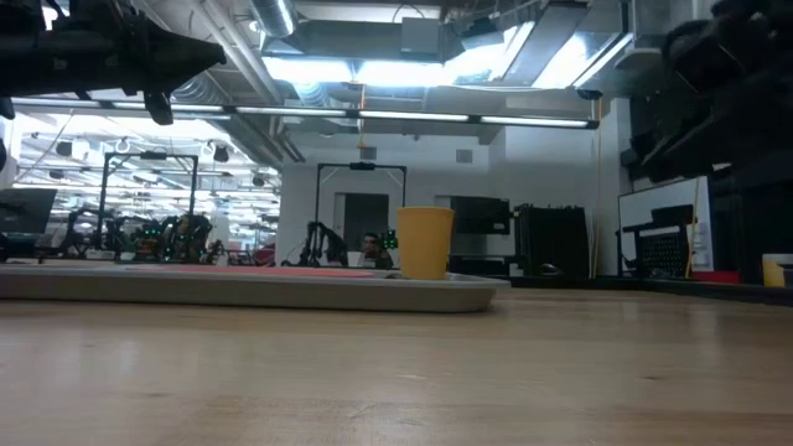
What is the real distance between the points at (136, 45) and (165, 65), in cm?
2.8
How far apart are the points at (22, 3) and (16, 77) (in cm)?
7.3
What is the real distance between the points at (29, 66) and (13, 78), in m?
0.02
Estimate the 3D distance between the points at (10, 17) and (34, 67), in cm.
5.6
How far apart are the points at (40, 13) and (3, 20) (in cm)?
3.0
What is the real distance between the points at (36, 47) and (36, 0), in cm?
6.3
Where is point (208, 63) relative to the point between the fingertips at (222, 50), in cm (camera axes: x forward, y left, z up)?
-0.2, 1.4, -1.6
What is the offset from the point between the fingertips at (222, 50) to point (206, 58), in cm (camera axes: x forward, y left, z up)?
-1.1, 1.2, -1.4
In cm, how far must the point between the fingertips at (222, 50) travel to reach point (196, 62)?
3.2
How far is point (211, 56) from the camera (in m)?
0.43
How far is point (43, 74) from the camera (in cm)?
37.4
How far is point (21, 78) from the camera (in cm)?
36.9
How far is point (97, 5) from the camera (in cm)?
32.3
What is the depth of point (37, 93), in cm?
38.9
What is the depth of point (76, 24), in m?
0.39
